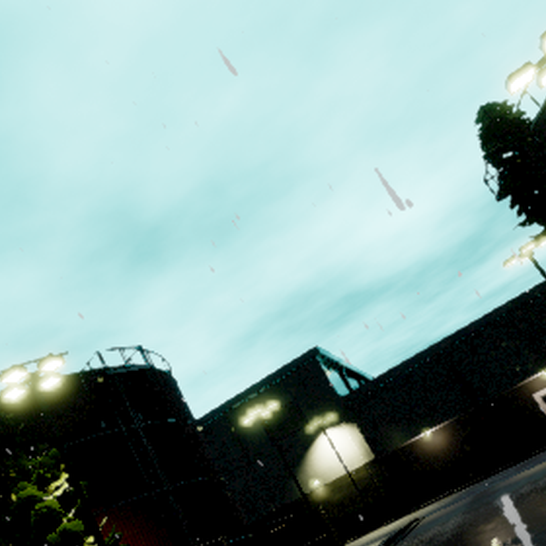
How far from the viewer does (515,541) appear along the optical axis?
40.5ft

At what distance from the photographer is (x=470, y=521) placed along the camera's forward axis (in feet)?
68.5

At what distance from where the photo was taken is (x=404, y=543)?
24.9 meters

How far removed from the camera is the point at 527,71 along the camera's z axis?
19.5 metres

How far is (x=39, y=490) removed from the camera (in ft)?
66.6

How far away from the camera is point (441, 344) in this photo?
52953 mm

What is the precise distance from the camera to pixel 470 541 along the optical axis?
15586 millimetres

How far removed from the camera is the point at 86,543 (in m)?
18.6
